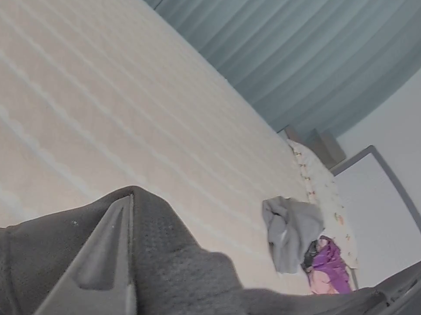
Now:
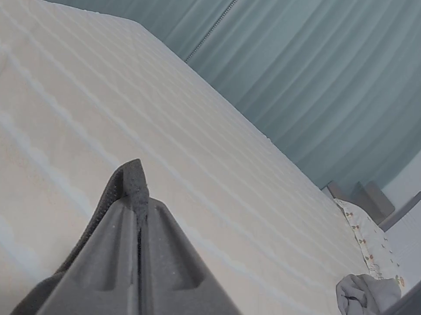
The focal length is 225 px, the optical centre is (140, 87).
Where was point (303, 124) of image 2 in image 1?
[264, 69]
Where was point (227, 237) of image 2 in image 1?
[157, 137]
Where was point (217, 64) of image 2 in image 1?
[186, 9]
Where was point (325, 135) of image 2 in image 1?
[284, 80]
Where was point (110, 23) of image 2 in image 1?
out of view
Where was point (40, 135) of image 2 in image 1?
[24, 62]
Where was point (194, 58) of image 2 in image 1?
[165, 3]
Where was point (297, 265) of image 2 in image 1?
[222, 173]
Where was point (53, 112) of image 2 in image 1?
[32, 47]
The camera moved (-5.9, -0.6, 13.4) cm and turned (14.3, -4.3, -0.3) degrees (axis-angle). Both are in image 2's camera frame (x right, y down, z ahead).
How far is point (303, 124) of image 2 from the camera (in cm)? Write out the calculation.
In image 1: (264, 69)
Lens distortion: too large to triangulate
Estimated depth ≈ 120.2 cm
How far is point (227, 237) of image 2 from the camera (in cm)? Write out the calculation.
In image 1: (157, 137)
Lens distortion: too large to triangulate
Estimated depth ≈ 27.6 cm
